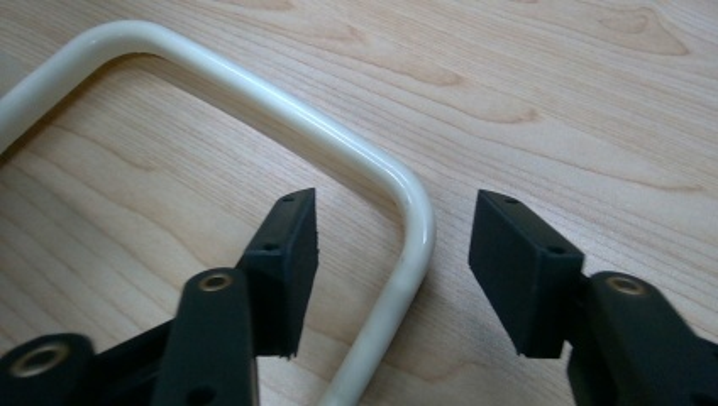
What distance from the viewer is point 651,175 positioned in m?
0.138

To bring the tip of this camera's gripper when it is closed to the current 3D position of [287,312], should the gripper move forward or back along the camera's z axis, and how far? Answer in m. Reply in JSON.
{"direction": "back", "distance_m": 0.039}

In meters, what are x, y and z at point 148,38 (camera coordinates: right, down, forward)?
(-0.085, -0.066, 0.147)

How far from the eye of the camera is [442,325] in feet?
0.397

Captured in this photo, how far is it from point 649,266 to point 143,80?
0.678 ft

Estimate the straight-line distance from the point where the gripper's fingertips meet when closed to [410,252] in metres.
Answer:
0.018

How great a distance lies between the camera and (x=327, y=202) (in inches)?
5.33

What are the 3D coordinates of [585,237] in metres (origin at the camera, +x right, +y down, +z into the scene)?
(0.081, 0.013, 0.131)

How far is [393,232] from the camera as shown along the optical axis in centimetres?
13.1

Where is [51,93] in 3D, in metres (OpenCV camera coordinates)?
(-0.116, -0.041, 0.139)

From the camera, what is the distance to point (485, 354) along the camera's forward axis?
0.388 ft

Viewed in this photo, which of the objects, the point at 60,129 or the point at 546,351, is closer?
the point at 546,351

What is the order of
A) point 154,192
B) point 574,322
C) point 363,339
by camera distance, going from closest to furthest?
point 574,322 < point 363,339 < point 154,192

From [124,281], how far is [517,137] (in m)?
0.153

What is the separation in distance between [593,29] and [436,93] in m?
0.080

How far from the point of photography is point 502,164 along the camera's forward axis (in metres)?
0.140

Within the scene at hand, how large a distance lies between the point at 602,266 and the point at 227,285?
0.408 feet

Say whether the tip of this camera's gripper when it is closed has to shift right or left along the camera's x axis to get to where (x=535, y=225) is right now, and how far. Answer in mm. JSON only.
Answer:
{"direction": "right", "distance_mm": 30}

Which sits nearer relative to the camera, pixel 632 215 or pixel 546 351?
pixel 546 351

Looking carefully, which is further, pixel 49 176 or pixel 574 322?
pixel 49 176

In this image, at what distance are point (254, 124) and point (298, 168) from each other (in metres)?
0.027

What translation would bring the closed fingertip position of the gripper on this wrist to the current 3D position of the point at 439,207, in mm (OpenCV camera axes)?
(21, -5, 22)

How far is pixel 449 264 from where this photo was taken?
128 millimetres

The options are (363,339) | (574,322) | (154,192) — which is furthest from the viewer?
(154,192)

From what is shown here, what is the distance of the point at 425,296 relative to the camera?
4.89 inches

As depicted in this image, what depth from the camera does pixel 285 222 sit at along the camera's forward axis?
0.272 feet

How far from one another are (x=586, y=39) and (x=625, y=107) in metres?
0.036
